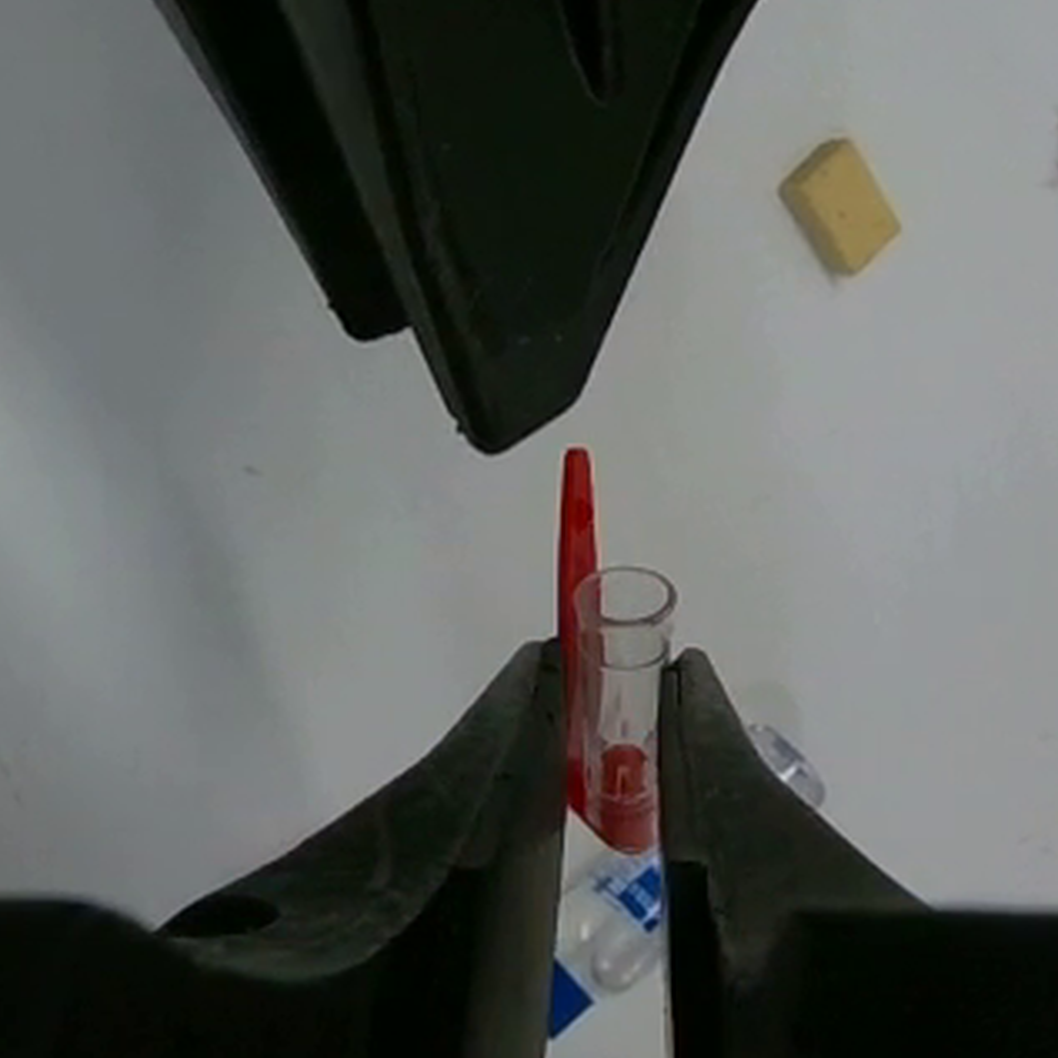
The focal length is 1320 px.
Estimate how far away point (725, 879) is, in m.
0.082
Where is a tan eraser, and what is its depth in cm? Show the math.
Position in the image: (839, 201)
Edge pixels: (809, 157), (874, 255)
Apparent span = √((874 - 809)² + (255 - 157)²) = 118 px
True span ≈ 3.4 cm
Depth = focal length × true span / apparent span = 1320 × 3.4 / 118 = 38.0 cm
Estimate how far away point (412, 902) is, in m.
0.078
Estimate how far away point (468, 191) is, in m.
0.116
